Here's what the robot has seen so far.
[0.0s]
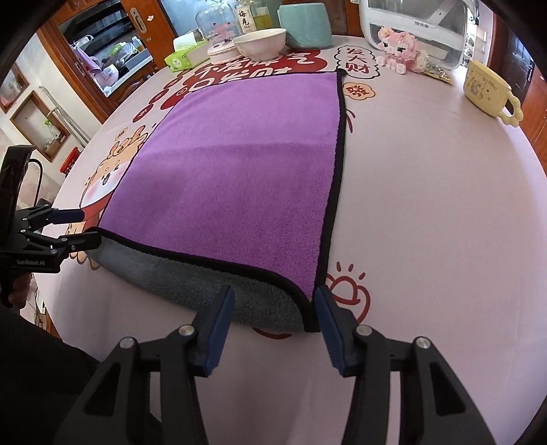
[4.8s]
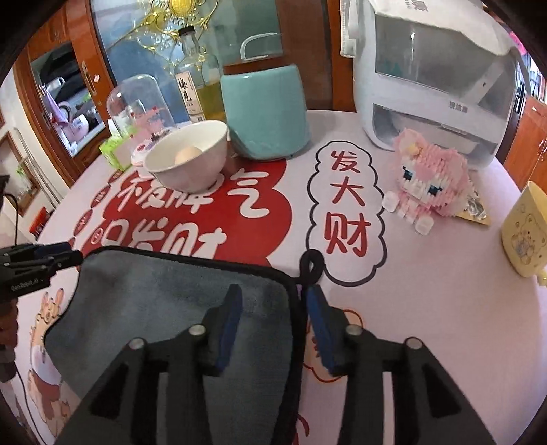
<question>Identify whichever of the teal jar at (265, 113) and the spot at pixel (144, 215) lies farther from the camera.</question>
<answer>Depth comparison of the teal jar at (265, 113) and the spot at pixel (144, 215): the farther is the spot at pixel (144, 215).</answer>
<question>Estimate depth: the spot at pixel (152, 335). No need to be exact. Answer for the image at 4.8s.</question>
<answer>The z-distance from the camera to the spot at pixel (152, 335) is 137 mm.</answer>
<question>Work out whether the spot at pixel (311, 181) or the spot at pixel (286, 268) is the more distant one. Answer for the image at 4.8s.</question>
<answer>Comparing the spot at pixel (286, 268) and the spot at pixel (311, 181), the more distant object is the spot at pixel (311, 181).</answer>
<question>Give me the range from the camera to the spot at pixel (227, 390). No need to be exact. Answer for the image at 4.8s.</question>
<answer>From the lens, the spot at pixel (227, 390) is about 103 mm away.</answer>
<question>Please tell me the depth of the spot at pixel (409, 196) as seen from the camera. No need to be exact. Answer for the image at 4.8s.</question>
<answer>The depth at the spot at pixel (409, 196) is 171 mm.</answer>
